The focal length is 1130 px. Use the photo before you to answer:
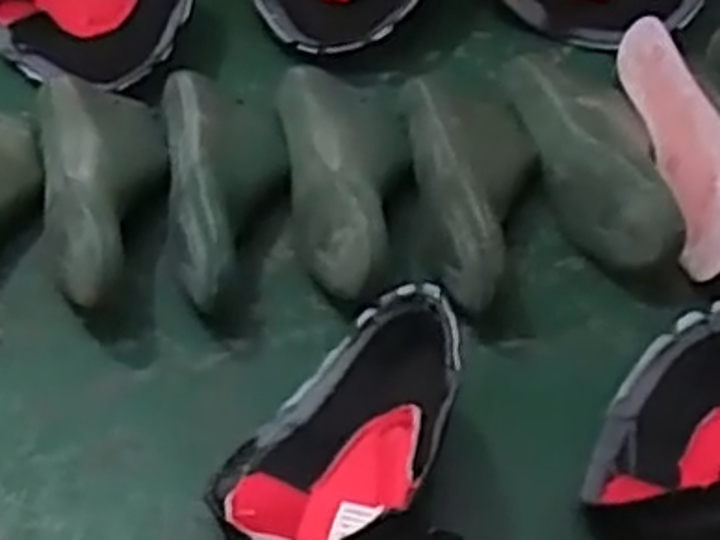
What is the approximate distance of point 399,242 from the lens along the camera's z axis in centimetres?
82.1

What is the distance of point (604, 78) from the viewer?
0.885 metres

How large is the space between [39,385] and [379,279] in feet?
0.745

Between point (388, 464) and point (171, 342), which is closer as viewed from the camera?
point (388, 464)

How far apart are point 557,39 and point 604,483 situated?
0.427m

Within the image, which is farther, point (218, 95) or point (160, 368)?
point (218, 95)

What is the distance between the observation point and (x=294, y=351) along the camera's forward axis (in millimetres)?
739

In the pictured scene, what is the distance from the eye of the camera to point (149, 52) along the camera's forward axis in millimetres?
895

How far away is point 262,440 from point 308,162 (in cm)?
20.9

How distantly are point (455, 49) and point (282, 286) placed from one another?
0.980ft

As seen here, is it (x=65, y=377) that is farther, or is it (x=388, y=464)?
(x=65, y=377)

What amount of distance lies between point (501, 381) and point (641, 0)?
15.84 inches

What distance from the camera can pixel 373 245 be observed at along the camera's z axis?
0.730m

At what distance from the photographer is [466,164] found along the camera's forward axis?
0.769m

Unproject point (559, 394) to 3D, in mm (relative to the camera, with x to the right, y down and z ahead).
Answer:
(127, 79, 723)

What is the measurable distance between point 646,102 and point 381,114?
198mm

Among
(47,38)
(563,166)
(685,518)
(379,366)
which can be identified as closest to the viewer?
(685,518)

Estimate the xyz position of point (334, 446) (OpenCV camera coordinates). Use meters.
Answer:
(-0.015, 0.105, 0.672)

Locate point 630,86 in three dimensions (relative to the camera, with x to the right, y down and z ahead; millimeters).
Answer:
(205, -139, 869)

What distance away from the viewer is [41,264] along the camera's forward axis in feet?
2.532

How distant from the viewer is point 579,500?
67.5 cm

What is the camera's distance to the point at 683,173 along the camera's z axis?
81.5 centimetres

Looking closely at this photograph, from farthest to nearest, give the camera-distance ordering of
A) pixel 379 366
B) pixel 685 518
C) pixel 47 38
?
pixel 47 38 → pixel 379 366 → pixel 685 518
